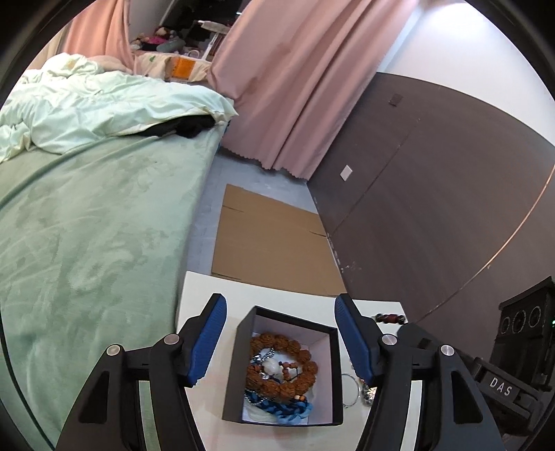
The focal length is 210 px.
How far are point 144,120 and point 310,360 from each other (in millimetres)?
633

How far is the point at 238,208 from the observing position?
45.73 inches

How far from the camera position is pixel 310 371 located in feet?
0.69

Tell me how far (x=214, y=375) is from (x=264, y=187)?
1366mm

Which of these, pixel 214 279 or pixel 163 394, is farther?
pixel 214 279

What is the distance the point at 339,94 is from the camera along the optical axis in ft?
3.98

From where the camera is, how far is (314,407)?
0.612ft

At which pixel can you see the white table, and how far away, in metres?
(198, 291), 0.247 metres

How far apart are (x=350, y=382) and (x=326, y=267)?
36.15 inches

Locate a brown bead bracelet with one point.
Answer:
(305, 357)

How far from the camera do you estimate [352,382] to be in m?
0.24

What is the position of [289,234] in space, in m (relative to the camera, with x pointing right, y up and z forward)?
(0.057, 0.037, 1.205)

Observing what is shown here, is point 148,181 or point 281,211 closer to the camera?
point 148,181

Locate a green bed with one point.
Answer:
(80,226)

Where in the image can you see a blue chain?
(291, 411)

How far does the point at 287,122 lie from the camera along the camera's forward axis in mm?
1315

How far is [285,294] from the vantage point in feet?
1.02

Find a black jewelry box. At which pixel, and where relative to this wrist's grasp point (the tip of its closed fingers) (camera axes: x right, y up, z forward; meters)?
(245, 371), offset (-0.028, -0.074, 0.023)

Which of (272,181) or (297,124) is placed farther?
(272,181)

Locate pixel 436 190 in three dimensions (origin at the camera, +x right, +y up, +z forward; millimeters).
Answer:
(659, 211, 699)

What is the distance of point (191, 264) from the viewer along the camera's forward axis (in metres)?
0.79

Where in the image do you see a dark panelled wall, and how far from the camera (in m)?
(434, 194), 0.712 m

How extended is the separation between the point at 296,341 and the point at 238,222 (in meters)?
0.90
